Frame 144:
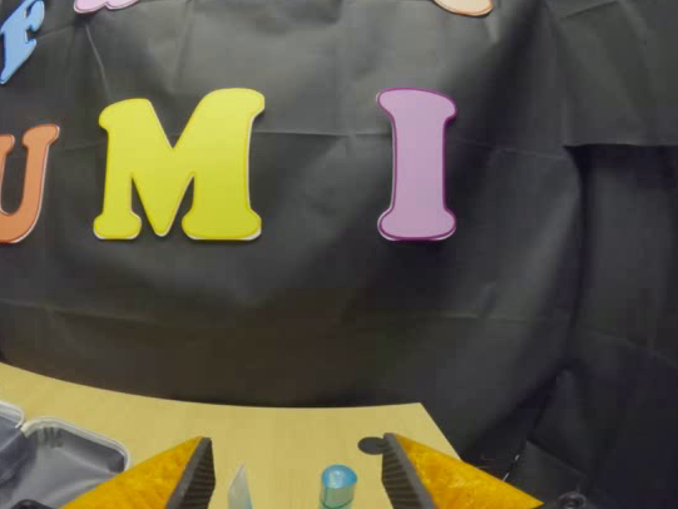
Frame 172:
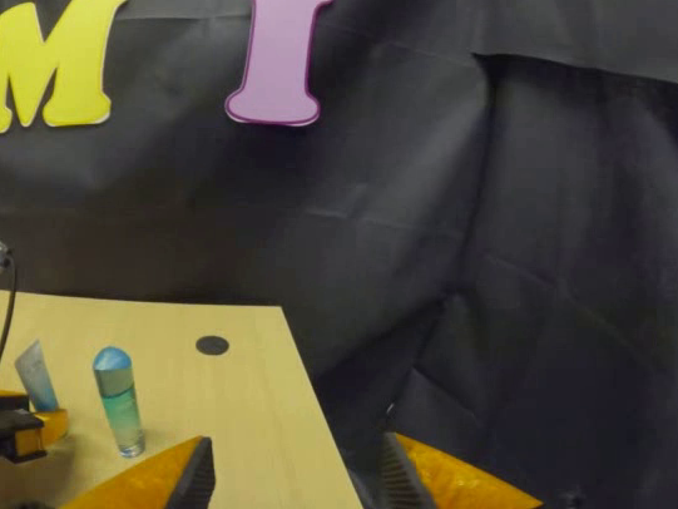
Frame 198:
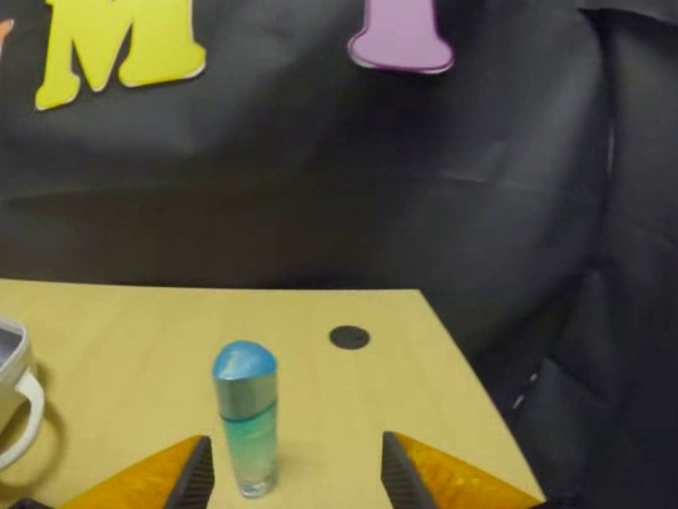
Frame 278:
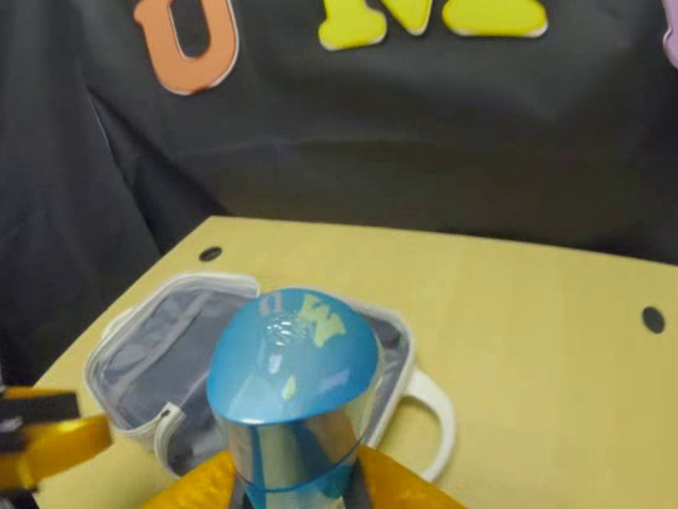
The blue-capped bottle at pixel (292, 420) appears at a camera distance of 6.9 centimeters.
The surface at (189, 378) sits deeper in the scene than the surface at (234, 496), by 36.1 centimeters.
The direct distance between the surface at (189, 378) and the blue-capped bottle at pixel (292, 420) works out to 44.1 centimeters.
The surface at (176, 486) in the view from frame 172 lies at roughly 9.5 centimeters from the camera.
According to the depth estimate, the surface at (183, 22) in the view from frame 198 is 55.2 centimeters from the camera.
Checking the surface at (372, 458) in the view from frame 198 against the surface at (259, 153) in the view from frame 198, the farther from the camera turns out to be the surface at (259, 153) in the view from frame 198.
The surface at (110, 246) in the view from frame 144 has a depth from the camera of 75.0 centimeters.
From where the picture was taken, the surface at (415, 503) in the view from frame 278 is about 9.0 centimeters away.
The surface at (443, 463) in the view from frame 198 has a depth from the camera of 11.6 centimeters.
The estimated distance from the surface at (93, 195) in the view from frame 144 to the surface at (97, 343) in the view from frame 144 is 37.0 centimeters.
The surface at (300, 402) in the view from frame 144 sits 83.8 centimeters from the camera.
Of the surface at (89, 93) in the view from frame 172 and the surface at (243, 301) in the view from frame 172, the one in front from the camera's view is the surface at (89, 93) in the view from frame 172.
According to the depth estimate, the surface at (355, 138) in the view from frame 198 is 66.4 centimeters from the camera.
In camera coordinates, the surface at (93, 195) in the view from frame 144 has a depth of 74.0 centimeters.
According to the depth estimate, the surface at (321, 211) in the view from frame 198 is 70.6 centimeters from the camera.
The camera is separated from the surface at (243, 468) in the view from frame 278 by 8.4 centimeters.
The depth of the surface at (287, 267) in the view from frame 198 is 74.0 centimeters.
